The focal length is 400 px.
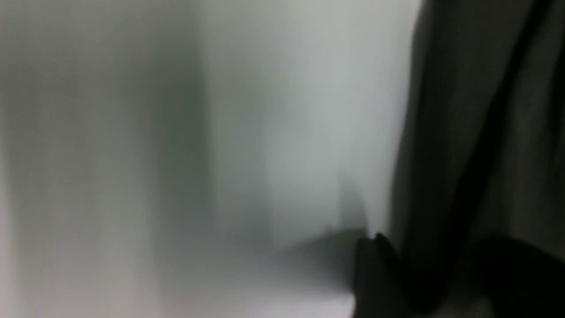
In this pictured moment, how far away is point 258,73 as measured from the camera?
0.363 feet

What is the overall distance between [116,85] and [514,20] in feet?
0.384

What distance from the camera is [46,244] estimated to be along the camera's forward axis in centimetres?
10.2

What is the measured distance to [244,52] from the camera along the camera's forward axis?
0.109 m

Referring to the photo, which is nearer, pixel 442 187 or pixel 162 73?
pixel 162 73

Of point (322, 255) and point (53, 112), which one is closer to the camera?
point (53, 112)

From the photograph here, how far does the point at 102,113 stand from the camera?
0.102 metres

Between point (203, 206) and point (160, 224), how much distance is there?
1.2 cm

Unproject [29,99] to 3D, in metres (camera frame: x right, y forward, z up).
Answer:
(-0.063, 0.097, 0.016)

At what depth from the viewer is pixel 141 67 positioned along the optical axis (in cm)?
10.3

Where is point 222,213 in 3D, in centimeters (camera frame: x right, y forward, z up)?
(-1.9, 11.2, -1.3)

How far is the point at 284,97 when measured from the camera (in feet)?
0.371

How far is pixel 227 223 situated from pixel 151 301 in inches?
1.16

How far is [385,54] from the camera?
0.390ft

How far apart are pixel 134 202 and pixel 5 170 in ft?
0.101

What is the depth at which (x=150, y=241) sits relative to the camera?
108 mm

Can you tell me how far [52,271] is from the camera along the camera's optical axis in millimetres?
103

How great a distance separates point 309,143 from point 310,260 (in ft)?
0.115

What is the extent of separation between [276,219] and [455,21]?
79 mm

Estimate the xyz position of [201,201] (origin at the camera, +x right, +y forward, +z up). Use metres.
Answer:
(-0.025, 0.110, -0.010)

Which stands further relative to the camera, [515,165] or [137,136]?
[515,165]
